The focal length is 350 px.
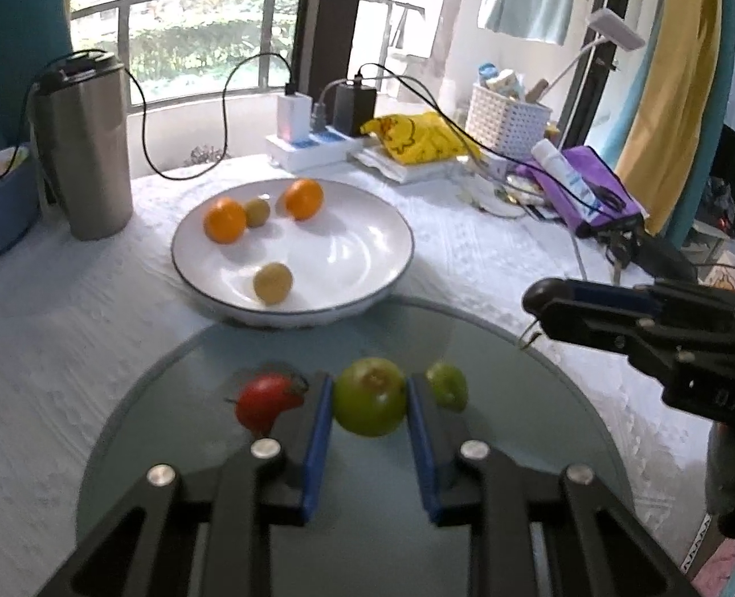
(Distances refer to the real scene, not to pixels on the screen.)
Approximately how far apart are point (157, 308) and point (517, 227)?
35.6 centimetres

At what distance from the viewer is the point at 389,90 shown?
1935 mm

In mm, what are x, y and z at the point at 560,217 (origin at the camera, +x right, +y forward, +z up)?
(244, 385, 102)

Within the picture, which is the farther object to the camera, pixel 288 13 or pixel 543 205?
pixel 288 13

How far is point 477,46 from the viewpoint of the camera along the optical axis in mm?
1549

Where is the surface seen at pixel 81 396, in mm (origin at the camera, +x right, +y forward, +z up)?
(-170, 150, -59)

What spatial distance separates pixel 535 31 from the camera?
109.5cm

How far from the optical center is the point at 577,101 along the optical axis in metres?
0.770

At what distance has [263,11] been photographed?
131.4 cm

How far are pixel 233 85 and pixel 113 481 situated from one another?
1997 millimetres

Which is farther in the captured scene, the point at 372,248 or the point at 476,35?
the point at 476,35

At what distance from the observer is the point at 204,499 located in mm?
64

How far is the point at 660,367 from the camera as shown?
0.089 m

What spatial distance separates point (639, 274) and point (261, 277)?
42.3 centimetres

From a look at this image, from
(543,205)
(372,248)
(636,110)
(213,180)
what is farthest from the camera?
(636,110)

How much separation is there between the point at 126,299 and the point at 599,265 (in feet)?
1.497

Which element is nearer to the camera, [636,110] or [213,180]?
[213,180]

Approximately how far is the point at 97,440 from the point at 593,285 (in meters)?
0.273

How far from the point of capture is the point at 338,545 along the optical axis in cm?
12.8

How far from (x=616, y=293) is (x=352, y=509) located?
16.6 cm

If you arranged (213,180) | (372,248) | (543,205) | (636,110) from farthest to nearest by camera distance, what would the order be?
1. (636,110)
2. (543,205)
3. (213,180)
4. (372,248)

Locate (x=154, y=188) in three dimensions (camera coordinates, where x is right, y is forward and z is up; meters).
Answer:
(-0.238, 0.325, 0.123)

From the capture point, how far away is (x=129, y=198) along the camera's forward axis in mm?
269
